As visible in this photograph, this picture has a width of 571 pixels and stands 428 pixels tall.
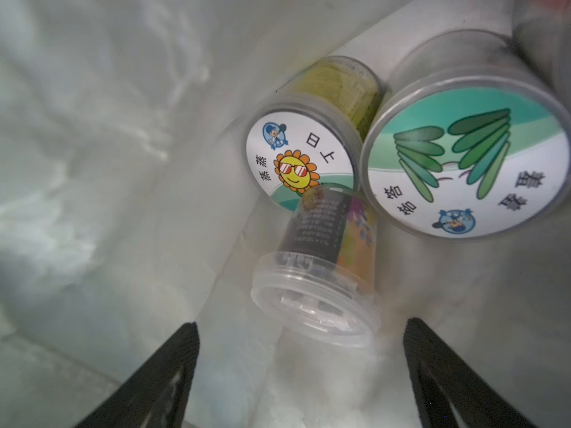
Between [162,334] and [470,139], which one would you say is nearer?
[470,139]

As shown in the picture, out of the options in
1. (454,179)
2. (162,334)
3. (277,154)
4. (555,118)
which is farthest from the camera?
(162,334)

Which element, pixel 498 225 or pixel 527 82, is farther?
pixel 498 225

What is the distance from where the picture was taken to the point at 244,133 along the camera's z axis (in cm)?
15.5

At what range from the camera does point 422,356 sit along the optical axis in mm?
84

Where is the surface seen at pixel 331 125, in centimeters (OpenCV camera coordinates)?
(2.5, -4.5, 12.8)

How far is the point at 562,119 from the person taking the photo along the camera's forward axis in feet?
0.274

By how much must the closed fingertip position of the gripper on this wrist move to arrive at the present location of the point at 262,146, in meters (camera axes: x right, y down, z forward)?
(-0.022, -0.088, 0.056)

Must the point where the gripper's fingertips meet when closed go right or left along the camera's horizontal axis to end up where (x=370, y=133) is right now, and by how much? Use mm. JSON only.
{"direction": "right", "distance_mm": 35}

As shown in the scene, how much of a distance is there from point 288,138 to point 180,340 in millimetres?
108

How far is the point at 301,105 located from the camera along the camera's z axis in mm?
132

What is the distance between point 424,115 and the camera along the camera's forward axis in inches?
3.96

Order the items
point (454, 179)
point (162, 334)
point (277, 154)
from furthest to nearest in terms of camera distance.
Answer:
point (162, 334) → point (277, 154) → point (454, 179)

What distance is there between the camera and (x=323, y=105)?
132 mm

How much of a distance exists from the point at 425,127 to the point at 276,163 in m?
0.086

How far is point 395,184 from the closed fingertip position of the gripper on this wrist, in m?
0.084

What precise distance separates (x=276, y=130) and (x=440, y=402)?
0.135 m

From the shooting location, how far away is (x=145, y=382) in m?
0.070

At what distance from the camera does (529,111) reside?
0.086m

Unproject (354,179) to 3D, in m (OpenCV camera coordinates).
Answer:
(0.041, -0.019, 0.141)

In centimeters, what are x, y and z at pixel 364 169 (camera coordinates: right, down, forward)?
(4.2, -2.2, 12.6)

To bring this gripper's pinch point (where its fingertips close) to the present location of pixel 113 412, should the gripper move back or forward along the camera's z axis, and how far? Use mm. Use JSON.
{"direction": "back", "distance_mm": 35}

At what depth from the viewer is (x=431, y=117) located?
0.328 feet

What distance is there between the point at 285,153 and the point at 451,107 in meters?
0.087

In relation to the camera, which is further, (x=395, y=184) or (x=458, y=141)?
(x=395, y=184)

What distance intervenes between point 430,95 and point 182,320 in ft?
0.760
